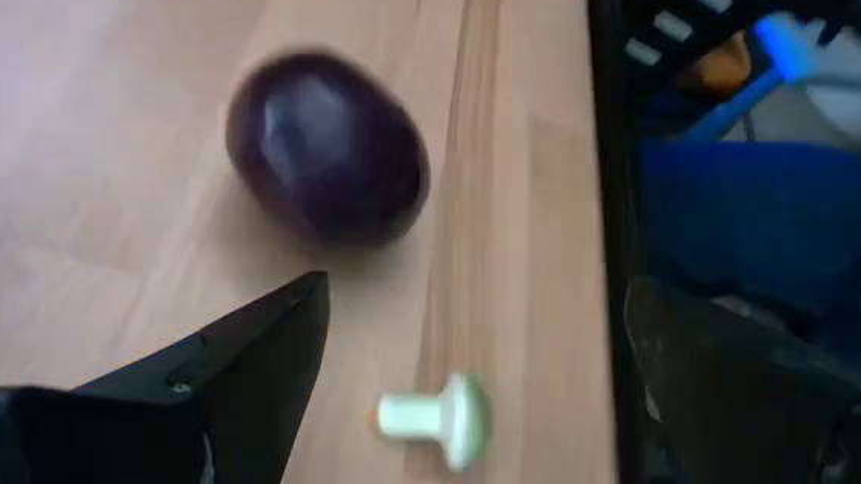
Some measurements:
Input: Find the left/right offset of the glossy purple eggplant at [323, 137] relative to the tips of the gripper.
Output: Left 0.037 metres.
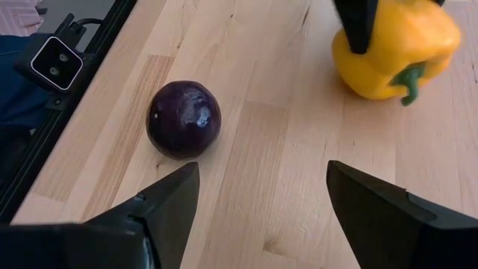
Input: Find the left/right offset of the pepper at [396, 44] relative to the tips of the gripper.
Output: Right 0.102 metres.
